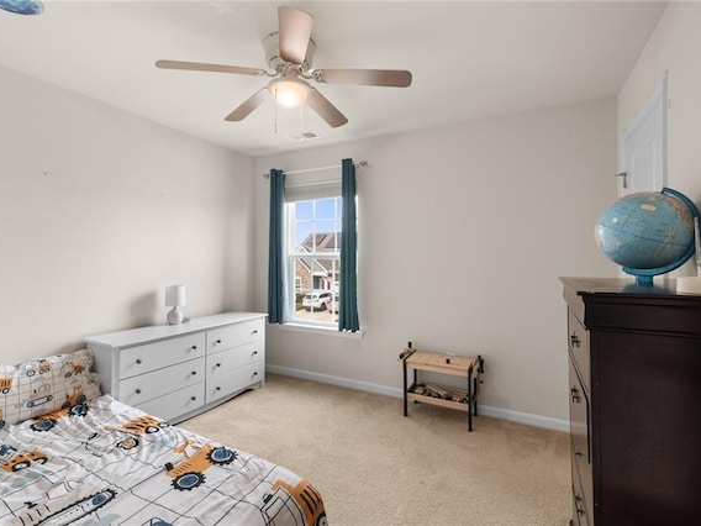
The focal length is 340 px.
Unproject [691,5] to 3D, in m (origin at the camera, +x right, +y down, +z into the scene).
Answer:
(1.42, -1.07, 1.48)

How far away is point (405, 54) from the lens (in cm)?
210

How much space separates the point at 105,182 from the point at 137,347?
1402mm

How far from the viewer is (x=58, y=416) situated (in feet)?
6.66

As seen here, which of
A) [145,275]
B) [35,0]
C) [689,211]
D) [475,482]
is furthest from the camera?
[145,275]

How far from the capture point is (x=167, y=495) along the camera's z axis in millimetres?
1333

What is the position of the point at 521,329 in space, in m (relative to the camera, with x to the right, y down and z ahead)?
(1.45, 0.56, 2.97)

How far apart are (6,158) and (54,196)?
34 cm

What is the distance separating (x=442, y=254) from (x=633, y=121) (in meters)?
1.61

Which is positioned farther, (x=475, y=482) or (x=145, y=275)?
(x=145, y=275)

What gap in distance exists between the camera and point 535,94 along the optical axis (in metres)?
2.63

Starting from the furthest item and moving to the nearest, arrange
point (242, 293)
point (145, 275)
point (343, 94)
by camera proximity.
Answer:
point (242, 293), point (145, 275), point (343, 94)

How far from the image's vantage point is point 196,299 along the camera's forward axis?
3.56m

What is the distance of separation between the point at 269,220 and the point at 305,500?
3083mm

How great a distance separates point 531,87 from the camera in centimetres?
252

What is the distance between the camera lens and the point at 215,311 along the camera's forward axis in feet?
12.4

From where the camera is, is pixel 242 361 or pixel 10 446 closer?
pixel 10 446

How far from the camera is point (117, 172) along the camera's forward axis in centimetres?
284

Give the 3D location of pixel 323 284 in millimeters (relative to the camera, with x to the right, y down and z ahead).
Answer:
(-320, 252, 3959)

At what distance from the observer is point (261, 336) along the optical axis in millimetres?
3654

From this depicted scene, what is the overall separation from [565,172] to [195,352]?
3449mm

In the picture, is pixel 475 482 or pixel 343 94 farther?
pixel 343 94

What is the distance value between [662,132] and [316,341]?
128 inches
